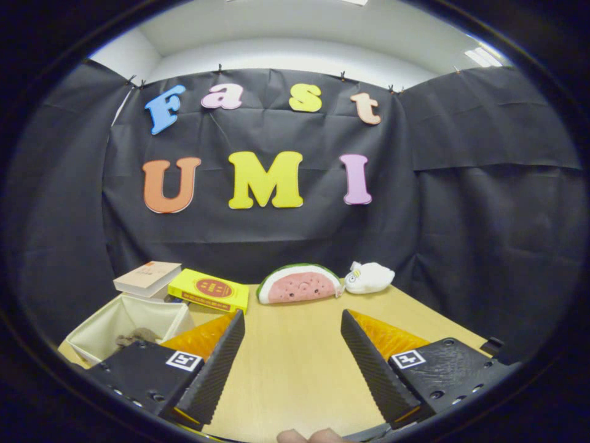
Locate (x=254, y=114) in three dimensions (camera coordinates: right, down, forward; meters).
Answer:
(-0.219, -0.654, 0.890)

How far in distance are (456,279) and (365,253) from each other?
1.873 feet

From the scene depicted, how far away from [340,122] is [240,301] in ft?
3.575

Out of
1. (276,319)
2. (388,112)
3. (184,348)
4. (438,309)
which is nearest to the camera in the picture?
(184,348)

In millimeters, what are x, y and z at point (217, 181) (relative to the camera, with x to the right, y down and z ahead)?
(-368, -221, 880)

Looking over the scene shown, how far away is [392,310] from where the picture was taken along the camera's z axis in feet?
1.728

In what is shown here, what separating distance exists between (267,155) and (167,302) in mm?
827

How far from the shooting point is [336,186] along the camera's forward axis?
3.128 feet

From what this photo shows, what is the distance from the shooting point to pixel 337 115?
958 millimetres

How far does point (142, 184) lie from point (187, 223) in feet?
1.272

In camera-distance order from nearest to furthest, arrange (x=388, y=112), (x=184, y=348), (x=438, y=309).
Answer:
(x=184, y=348)
(x=438, y=309)
(x=388, y=112)

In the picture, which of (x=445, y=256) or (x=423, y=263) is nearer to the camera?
(x=445, y=256)

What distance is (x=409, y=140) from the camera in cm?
102.8

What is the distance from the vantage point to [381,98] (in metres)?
1.011

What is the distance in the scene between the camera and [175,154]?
84.8 cm

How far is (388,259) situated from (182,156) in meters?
1.293

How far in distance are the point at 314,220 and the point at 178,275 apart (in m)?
0.655

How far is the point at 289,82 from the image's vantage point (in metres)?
0.911

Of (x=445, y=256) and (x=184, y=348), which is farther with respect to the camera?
(x=445, y=256)

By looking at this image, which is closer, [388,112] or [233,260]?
[233,260]

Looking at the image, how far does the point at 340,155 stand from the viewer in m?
0.959

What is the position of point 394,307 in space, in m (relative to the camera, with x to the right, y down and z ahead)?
(0.332, 0.331, 0.543)

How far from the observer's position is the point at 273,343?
40.4 cm
